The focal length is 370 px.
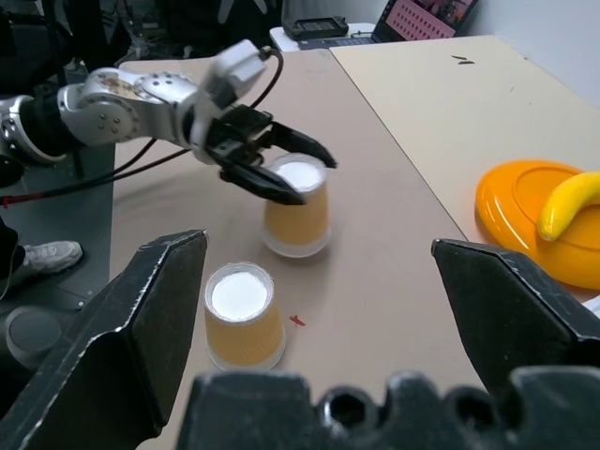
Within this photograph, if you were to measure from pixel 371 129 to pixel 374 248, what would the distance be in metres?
0.23

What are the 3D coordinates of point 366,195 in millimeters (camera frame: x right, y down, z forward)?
(89, -36, 467)

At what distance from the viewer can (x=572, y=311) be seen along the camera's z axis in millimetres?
62

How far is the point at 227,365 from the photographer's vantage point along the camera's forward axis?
0.30 m

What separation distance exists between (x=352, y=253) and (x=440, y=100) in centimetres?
37.6

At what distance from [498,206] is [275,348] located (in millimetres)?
294

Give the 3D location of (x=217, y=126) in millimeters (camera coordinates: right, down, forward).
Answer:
(-66, -84, 315)

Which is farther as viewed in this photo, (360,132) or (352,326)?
(360,132)

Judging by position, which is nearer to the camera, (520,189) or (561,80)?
(520,189)

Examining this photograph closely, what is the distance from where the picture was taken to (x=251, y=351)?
0.942 feet

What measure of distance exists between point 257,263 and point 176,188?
147 millimetres

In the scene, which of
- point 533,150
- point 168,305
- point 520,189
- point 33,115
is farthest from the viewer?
point 533,150

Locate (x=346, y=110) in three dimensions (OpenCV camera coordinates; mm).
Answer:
(81, -183, 593)

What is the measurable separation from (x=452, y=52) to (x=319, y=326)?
0.68 meters

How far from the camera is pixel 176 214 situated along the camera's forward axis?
424 millimetres

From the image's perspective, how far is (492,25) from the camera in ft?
2.69

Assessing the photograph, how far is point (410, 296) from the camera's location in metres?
0.37

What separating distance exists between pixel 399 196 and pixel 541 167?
0.561ft

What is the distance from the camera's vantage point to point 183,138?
33.4cm

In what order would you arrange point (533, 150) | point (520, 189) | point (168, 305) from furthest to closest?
point (533, 150)
point (520, 189)
point (168, 305)

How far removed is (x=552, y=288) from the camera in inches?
2.65

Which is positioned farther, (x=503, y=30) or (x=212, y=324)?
(x=503, y=30)

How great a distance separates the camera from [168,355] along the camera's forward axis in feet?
0.23
